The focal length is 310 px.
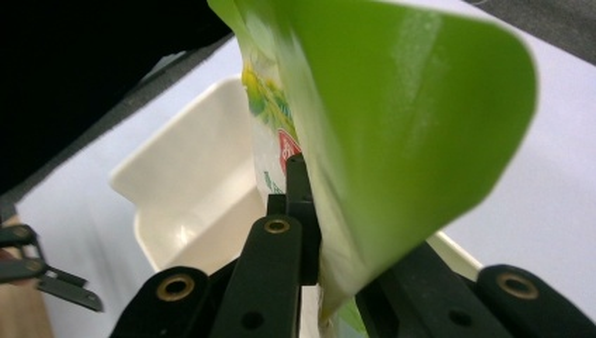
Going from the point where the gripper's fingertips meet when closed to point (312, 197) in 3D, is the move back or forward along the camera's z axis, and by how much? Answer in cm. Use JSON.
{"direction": "back", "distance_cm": 2.9}

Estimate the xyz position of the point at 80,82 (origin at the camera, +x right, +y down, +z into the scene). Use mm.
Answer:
(-700, -278, 979)

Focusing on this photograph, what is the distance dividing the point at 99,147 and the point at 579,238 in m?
0.45

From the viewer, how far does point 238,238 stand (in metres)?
0.24

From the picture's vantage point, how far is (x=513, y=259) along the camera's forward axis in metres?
0.22

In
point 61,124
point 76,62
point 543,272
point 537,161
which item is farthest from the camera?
point 61,124

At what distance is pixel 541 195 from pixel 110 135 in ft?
1.40

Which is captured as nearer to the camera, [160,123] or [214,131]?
[214,131]

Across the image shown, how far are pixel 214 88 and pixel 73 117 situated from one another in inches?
44.03

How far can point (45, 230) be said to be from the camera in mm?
320

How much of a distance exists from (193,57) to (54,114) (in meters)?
0.54

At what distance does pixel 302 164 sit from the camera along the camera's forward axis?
102mm

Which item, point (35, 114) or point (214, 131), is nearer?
point (214, 131)

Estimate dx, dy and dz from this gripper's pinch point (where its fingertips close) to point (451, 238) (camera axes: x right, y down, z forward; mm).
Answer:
(109, 47, 119)

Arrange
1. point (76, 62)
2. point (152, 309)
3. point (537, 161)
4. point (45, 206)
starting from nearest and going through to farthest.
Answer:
point (152, 309), point (537, 161), point (45, 206), point (76, 62)

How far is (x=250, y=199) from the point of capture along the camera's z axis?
0.708ft

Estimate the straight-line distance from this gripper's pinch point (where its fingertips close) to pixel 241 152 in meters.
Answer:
0.17

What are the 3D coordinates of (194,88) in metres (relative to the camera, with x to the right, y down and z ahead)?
(-0.122, -0.095, 0.361)

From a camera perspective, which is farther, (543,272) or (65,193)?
(65,193)

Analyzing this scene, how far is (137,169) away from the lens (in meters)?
0.21

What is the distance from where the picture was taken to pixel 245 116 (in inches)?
9.75

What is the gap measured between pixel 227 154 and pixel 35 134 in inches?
44.02

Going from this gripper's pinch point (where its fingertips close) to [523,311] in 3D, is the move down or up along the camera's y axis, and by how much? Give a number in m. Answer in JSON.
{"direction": "down", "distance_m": 0.018}

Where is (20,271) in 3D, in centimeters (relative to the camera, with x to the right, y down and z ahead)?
(-16.4, 6.1, 18.0)

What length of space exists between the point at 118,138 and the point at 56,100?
86.7 centimetres

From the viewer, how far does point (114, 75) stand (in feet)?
3.42

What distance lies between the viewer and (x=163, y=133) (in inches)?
8.43
